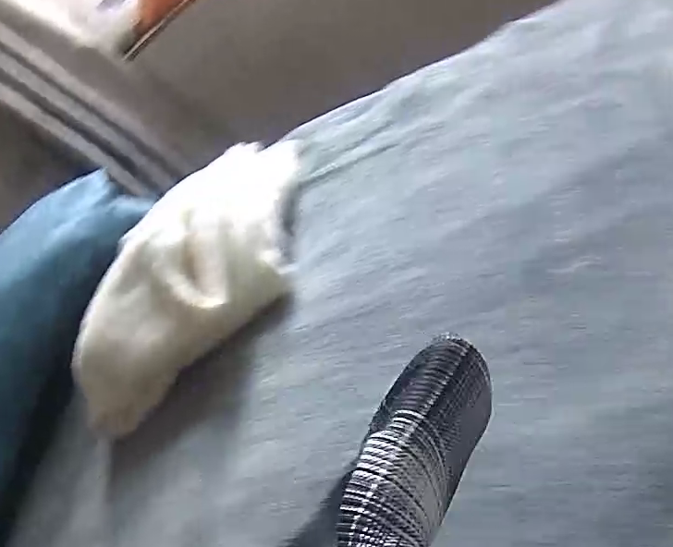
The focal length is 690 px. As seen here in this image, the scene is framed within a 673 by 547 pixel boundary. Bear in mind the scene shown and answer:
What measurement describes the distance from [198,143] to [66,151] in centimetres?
29.1

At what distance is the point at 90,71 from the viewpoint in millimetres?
1345

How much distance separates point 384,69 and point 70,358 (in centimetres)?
84.6

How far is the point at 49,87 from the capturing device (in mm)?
1283

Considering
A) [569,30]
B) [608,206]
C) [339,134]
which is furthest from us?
[339,134]

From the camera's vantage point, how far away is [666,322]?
26.5 centimetres

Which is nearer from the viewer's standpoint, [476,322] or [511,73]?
[476,322]

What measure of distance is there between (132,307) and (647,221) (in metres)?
0.392

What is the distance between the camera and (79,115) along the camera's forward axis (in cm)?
131.3

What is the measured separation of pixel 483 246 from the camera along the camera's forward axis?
38.3 cm

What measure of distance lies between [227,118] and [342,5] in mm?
390

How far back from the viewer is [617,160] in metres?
0.347

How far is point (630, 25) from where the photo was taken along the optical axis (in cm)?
42.2

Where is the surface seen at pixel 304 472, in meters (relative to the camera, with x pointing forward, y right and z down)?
(0.367, -0.018, 0.110)

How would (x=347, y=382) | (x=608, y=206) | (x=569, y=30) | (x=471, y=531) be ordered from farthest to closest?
(x=569, y=30) > (x=347, y=382) > (x=608, y=206) > (x=471, y=531)

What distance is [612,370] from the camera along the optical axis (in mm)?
270

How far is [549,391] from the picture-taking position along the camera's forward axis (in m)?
0.287

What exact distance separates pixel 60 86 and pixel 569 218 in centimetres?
122.8

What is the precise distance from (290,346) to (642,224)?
24.5cm

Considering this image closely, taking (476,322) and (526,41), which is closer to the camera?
(476,322)

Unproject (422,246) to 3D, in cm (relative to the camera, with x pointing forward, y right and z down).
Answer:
(42.4, 5.3, -1.8)

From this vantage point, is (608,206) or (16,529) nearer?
(608,206)

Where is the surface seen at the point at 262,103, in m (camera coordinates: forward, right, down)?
(1.426, -0.158, -0.369)
